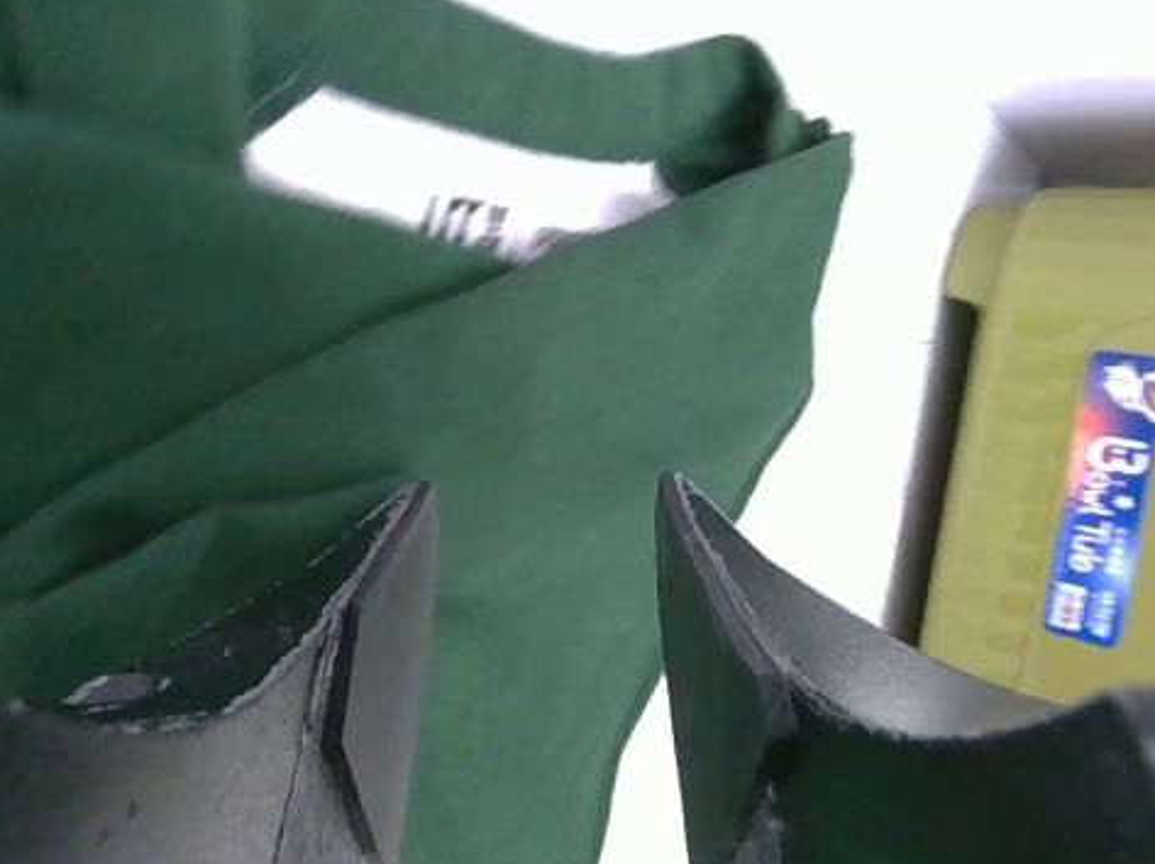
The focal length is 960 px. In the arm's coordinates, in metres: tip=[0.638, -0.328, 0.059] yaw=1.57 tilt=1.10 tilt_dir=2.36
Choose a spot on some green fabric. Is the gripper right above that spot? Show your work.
Green fabric: at (84, 381)
Going straight down, the gripper lands at: (416, 477)
Error right in the image ≈ -0.055 m
Error up in the image ≈ 0.025 m
Image right, in the arm's axes = (cos(yaw), sin(yaw)) = (cos(1.57), sin(1.57)) = (0.001, 1.000)
Image up, in the arm's axes = (-sin(yaw), cos(yaw)) = (-1.000, 0.001)
Move = error right * image right + error up * image up = -0.055 * (0.001, 1.000) + 0.025 * (-1.000, 0.001) = (-0.025, -0.055) m
Target = tip + move = (0.638, -0.328) + (-0.025, -0.055) = (0.613, -0.383) m
Distance to move = sqrt((-0.025)^2 + (-0.055)^2) = 0.060 m
Lined up (within 0.02 m)? 0.060 >= 0.02, so no
